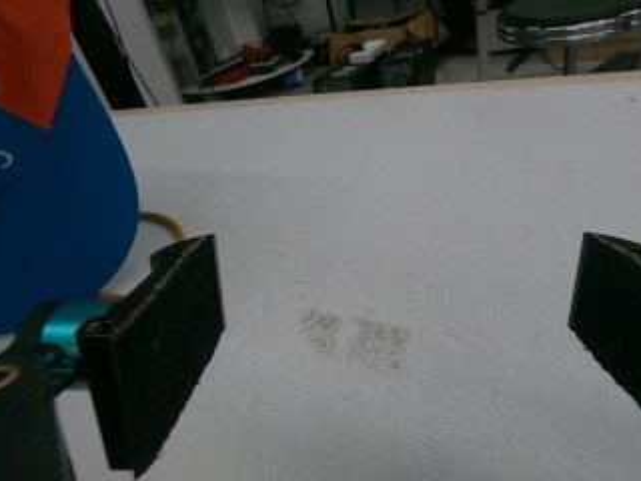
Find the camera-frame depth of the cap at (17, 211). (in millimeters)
Approximately 214 millimeters.
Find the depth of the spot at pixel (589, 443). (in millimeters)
Approximately 127 millimeters.
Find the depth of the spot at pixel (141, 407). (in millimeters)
Approximately 68 millimeters.
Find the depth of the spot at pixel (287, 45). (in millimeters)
Approximately 2962 millimeters.
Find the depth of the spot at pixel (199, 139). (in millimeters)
Approximately 444 millimeters.
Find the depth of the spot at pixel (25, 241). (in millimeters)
Approximately 222 millimeters.
